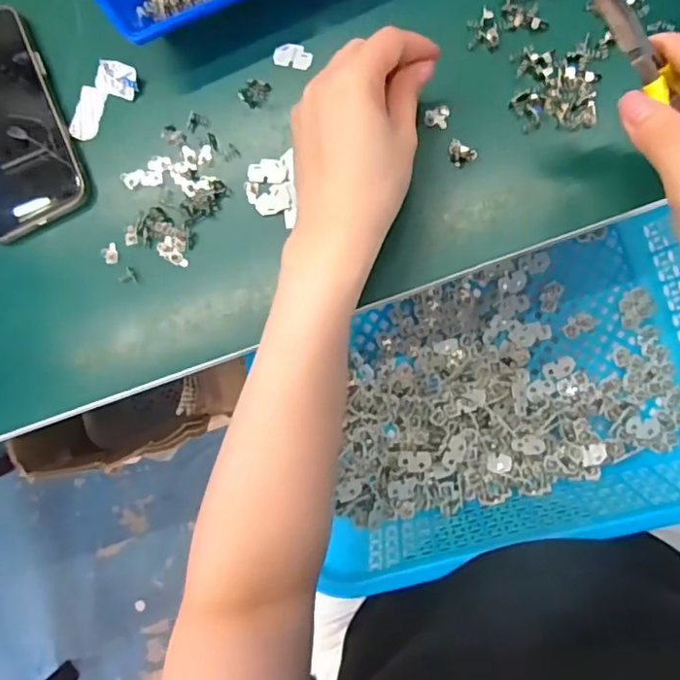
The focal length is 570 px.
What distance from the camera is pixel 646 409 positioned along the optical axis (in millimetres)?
461

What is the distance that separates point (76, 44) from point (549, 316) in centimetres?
42.0

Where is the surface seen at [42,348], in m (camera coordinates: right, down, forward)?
(-0.197, 0.004, 0.389)

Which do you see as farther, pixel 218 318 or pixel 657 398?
pixel 657 398

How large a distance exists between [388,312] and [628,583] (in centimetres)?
25.9

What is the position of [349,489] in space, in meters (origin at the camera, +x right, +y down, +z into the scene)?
(0.009, 0.119, 0.473)

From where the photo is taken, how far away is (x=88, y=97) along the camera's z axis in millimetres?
393

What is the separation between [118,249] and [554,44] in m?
0.32

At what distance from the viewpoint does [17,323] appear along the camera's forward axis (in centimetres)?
39.4

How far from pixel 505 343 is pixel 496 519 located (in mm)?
138

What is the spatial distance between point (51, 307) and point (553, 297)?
15.03 inches

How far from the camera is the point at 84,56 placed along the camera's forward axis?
399 mm

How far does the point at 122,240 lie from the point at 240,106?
12.1 centimetres

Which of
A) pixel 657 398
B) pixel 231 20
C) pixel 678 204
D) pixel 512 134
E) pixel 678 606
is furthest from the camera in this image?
pixel 657 398

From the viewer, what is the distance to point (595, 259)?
470 mm

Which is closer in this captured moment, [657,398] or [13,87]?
[13,87]

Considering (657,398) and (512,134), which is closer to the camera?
(512,134)

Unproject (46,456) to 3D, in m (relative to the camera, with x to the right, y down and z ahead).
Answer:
(-0.436, 0.169, 0.887)

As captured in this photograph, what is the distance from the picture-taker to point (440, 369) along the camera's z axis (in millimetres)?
475

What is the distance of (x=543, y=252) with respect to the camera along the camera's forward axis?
473 millimetres

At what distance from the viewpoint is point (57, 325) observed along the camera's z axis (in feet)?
1.28

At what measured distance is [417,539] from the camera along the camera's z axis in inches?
17.53

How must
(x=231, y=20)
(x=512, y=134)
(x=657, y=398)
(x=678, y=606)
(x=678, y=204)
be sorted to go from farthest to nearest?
(x=657, y=398) → (x=231, y=20) → (x=512, y=134) → (x=678, y=606) → (x=678, y=204)
